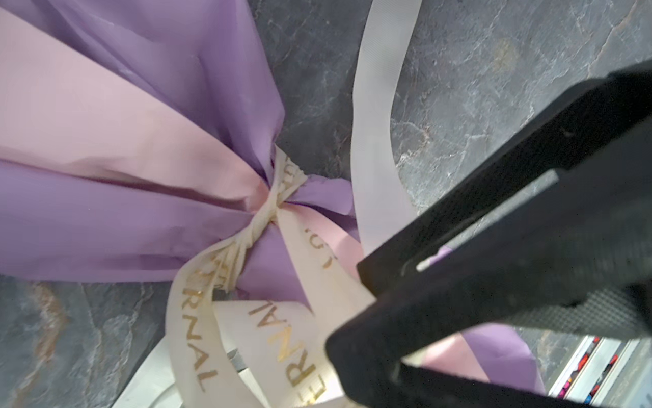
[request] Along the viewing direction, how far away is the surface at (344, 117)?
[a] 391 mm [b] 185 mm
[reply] [b]
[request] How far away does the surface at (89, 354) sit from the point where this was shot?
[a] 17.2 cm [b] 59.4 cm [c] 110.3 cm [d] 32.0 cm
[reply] [a]
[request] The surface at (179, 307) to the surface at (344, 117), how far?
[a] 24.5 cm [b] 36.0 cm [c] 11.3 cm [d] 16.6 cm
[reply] [c]
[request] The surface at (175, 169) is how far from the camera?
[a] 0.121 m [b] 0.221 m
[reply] [a]
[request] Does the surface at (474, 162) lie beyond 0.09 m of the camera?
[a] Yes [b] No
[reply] [a]
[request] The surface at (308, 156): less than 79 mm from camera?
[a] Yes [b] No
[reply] [b]
